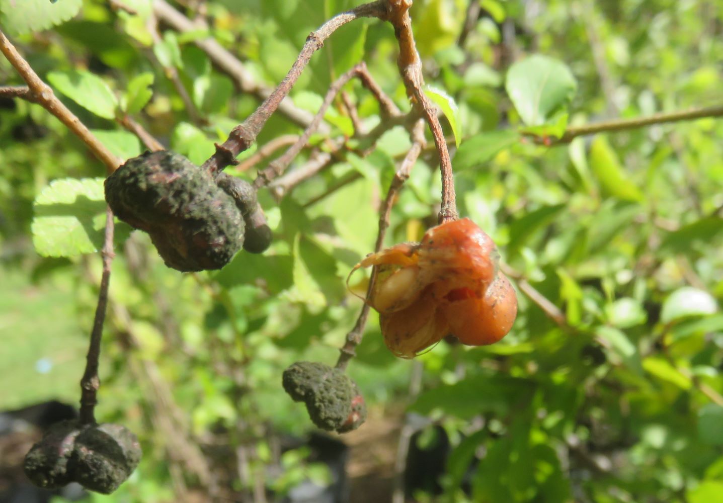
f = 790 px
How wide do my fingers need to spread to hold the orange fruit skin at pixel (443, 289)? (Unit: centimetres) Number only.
1.8
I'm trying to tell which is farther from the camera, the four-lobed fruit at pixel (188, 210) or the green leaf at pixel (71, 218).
green leaf
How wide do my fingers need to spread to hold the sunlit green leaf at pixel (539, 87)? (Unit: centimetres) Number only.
1.3
